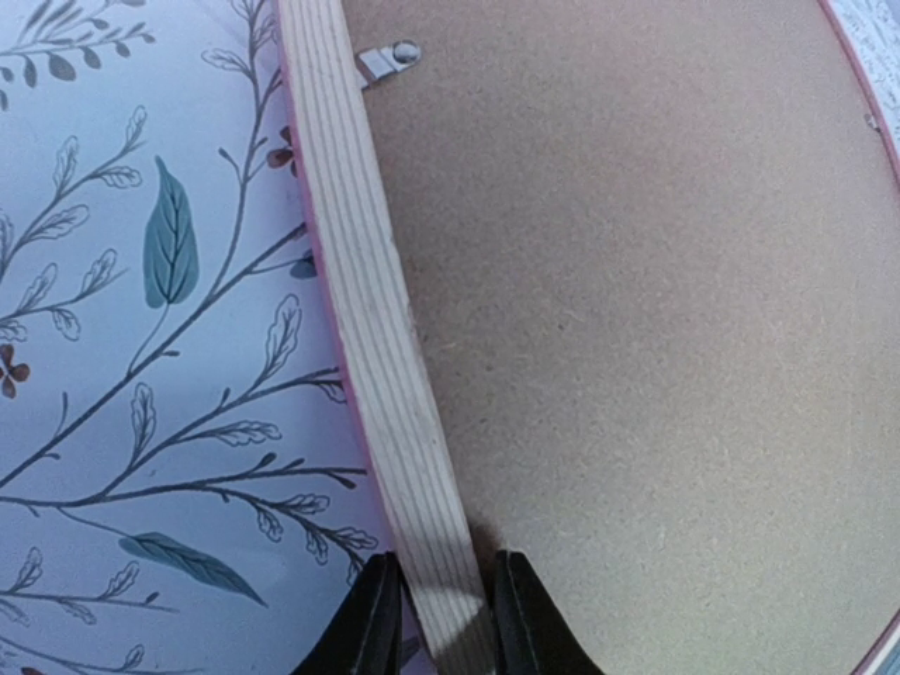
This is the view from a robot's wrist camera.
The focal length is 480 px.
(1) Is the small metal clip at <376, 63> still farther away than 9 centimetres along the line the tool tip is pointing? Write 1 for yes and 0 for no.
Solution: 0
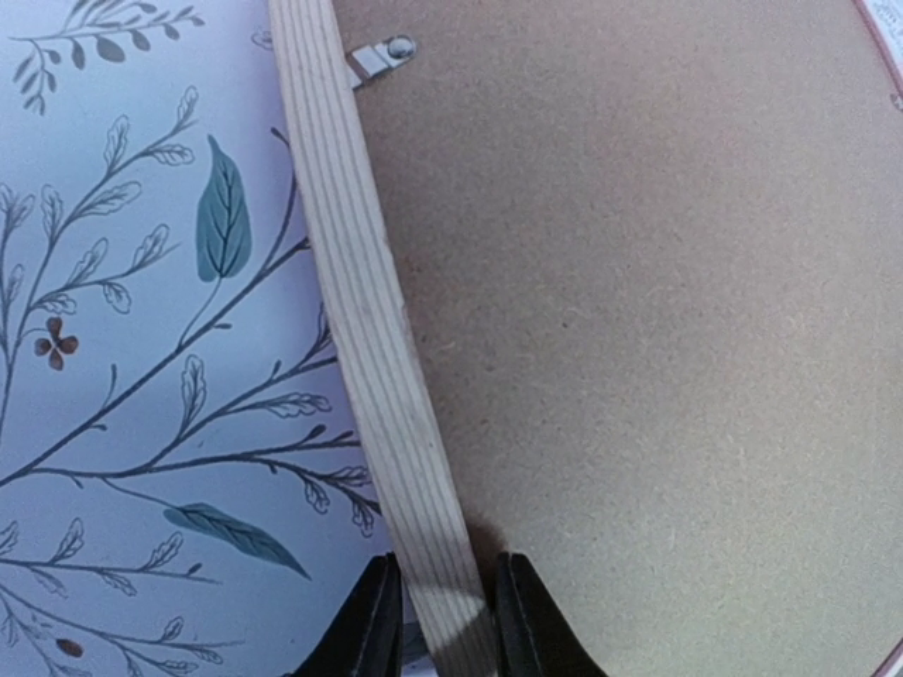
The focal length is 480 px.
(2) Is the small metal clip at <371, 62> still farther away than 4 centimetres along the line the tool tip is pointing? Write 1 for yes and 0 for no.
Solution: 1
